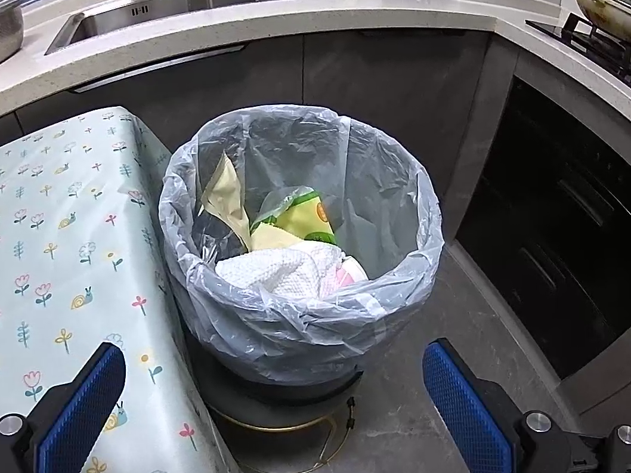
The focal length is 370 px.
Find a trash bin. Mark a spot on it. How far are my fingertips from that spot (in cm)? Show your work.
Where the fingertips would meet: pixel (277, 346), depth ≈ 12.9 cm
Trash bin: pixel (377, 194), depth ≈ 40.4 cm
Forward = object depth - fingertip depth = 40.4 - 12.9 = 27.5 cm
Right of the fingertips ≈ 11.4 cm
Down from the fingertips ≈ -9.3 cm
Total distance = √(forward² + right² + down²) = √(27.5² + 11.4² + (-9.3)²) = 31.2 cm
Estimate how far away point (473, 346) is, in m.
0.954
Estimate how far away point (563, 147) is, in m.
0.618
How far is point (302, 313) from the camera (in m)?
0.235
